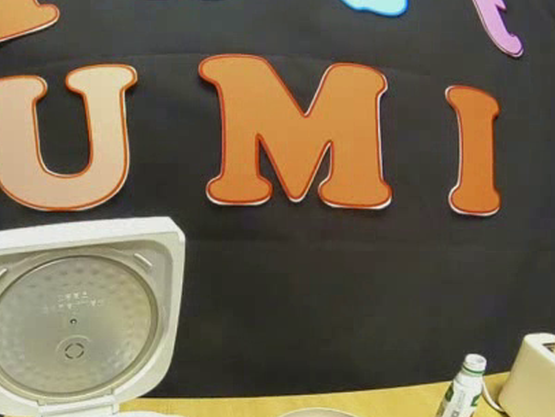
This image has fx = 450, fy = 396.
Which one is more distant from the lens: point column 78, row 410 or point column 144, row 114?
Point column 144, row 114
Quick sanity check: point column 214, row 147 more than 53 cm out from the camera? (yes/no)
Yes
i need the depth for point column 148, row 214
Approximately 76.6 cm
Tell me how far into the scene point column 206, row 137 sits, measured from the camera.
Approximately 77.4 cm
